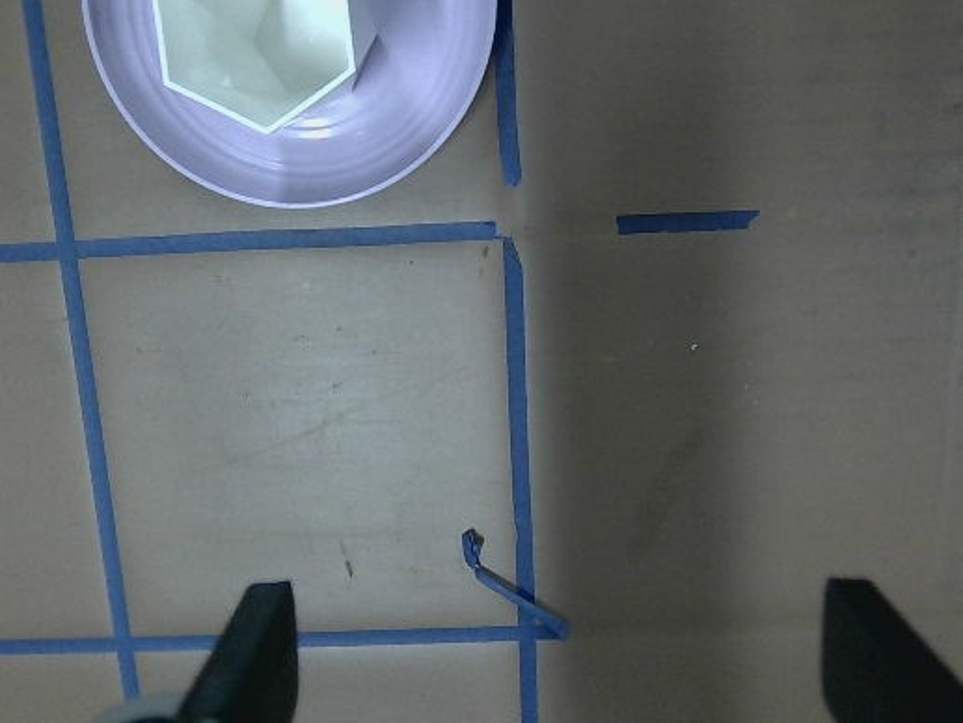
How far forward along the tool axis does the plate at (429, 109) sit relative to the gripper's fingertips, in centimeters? 28.7 centimeters
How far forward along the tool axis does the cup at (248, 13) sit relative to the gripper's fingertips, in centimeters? 28.7 centimeters
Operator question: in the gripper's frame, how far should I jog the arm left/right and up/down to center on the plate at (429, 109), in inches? left by 1.8 inches, then up by 4.5 inches
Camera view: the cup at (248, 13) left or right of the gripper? left
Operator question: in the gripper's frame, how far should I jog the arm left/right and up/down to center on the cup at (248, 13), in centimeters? left by 13.6 centimeters, then up by 16.0 centimeters
